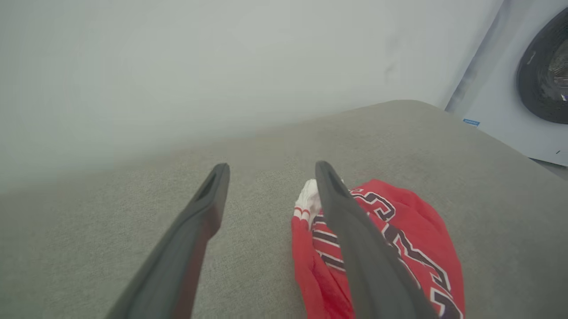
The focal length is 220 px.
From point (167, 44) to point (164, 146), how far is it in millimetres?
247

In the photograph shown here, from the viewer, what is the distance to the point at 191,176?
1.140 feet

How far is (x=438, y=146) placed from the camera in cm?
42.5

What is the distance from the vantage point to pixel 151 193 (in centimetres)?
31.8

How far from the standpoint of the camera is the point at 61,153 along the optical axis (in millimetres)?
460

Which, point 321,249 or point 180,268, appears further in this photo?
point 321,249

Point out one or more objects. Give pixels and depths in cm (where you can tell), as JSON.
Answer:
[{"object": "washing machine", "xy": [546, 79]}, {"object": "garment", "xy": [412, 230], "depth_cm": 23.3}]

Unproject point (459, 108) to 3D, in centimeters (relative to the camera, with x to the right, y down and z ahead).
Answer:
(86.8, -21.8, 103.6)

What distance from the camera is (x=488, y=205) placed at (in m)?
0.317

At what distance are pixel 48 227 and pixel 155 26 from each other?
0.377 metres

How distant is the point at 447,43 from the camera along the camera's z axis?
2.593 ft

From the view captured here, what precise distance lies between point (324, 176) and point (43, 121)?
597 millimetres

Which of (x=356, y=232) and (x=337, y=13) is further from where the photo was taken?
(x=337, y=13)

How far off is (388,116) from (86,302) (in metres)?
0.602

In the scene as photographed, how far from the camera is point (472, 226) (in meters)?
0.288

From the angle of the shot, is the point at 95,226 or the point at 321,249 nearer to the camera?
the point at 321,249

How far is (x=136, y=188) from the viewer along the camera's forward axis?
12.91 inches

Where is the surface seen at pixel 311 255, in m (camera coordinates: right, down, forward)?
(0.024, 0.087, 0.182)
